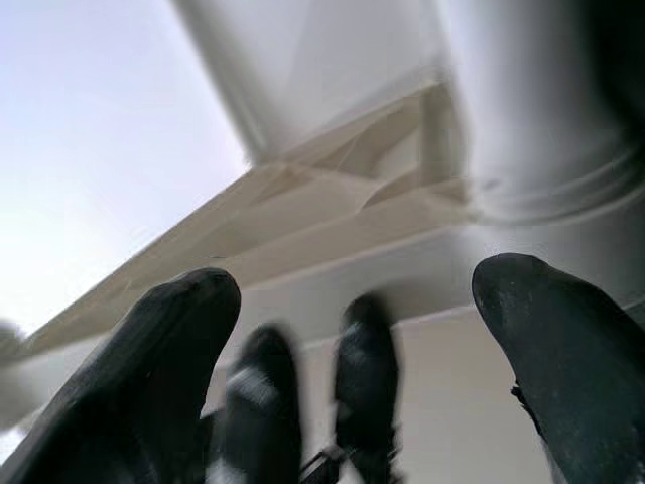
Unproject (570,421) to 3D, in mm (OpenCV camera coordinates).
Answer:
(41, 31, 65)

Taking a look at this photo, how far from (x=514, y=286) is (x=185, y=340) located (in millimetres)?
66

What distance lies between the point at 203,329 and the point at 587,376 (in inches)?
2.65

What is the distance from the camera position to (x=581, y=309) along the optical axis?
2.66 inches

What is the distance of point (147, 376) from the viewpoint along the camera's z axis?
0.210 ft

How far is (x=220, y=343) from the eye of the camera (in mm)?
91

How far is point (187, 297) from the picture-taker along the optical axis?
76 millimetres

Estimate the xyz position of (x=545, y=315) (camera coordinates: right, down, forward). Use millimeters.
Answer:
(41, 15, 73)

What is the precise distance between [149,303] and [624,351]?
78 millimetres

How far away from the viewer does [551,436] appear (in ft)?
0.23

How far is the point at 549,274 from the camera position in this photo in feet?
0.26

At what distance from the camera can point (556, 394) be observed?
0.225ft

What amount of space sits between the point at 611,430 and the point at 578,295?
22 mm

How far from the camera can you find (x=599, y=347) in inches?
2.42

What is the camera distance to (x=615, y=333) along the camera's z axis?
6.2 cm

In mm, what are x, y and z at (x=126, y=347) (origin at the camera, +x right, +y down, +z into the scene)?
(-30, 18, 63)
